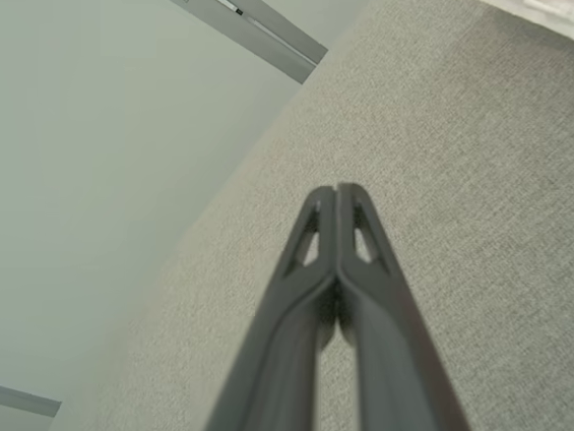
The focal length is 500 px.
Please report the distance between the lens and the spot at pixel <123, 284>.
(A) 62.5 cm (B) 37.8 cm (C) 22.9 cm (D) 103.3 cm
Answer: D
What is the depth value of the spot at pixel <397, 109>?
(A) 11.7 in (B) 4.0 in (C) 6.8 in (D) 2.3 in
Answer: A
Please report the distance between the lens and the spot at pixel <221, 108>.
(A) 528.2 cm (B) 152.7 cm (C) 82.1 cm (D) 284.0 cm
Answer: C
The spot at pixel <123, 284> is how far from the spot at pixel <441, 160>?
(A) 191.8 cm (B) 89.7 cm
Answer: B
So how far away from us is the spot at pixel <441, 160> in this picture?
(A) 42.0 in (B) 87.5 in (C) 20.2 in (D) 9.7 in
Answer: D
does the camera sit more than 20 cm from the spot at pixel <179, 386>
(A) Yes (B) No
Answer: A
